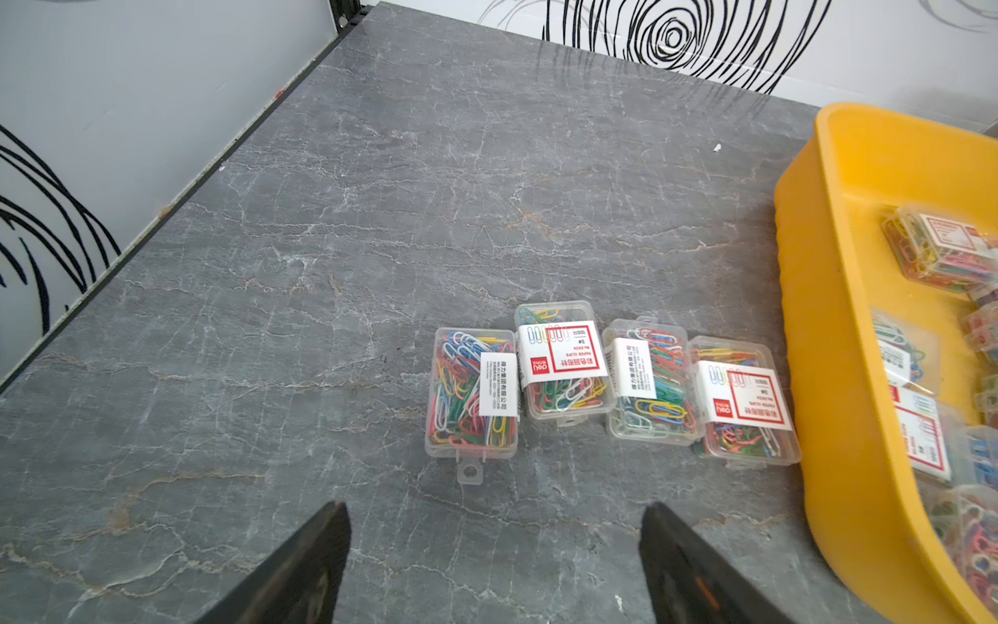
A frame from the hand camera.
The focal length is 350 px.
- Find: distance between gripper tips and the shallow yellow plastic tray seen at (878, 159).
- 0.419 m.
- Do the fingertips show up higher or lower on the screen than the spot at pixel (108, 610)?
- Higher.
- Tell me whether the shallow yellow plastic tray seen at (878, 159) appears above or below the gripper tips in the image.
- Above.
